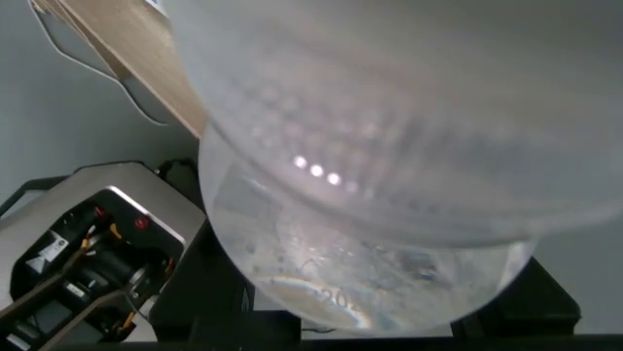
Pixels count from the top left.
[request] Distance of the surface at (x=115, y=124) from the lens (centimetres)? Spell it out.
[reply] one hundred three centimetres
[request] Which is nearer to us in this shot, the surface at (x=43, y=280) or the surface at (x=53, y=159)?
[reply] the surface at (x=43, y=280)
[request] What depth does the camera see the surface at (x=35, y=317) at (centimetres)? Spell it out.
[reply] seventy-four centimetres
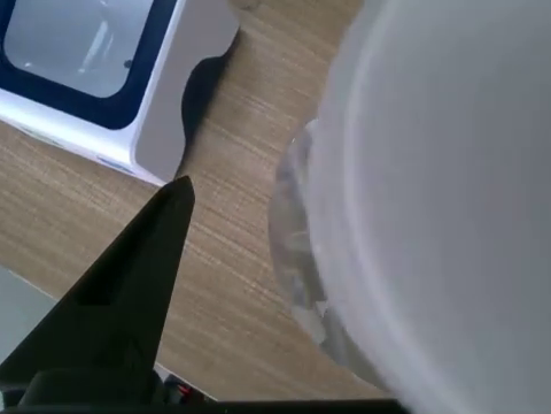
[request] Distance of the surface at (x=37, y=51) from the lens (centimetres)? Spell it out.
[reply] nineteen centimetres
[request] What depth does the camera see the surface at (x=242, y=248) at (centimetres)? Spell it out.
[reply] twenty-two centimetres
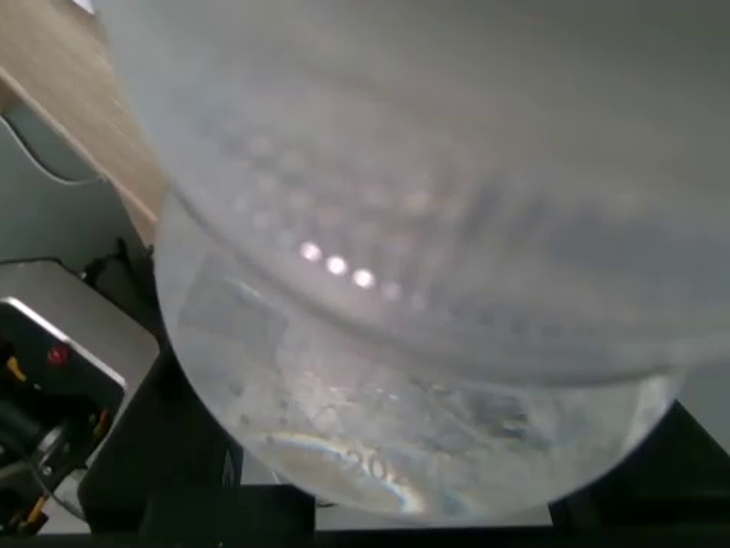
[request] Distance of the surface at (x=26, y=513) from the lens (centimetres)? Spell it out.
[reply] eighty-one centimetres
[request] What depth does the camera see the surface at (x=43, y=215) at (centimetres)? Spell it out.
[reply] one hundred one centimetres
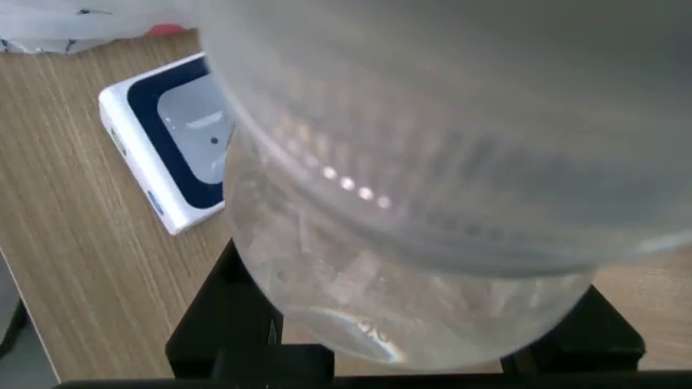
[request] Distance of the surface at (x=158, y=93) from the lens (centimetres)? Spell it out.
[reply] twenty-two centimetres
[request] What depth does the camera see the surface at (x=217, y=132) at (centimetres)? Spell it out.
[reply] twenty-three centimetres
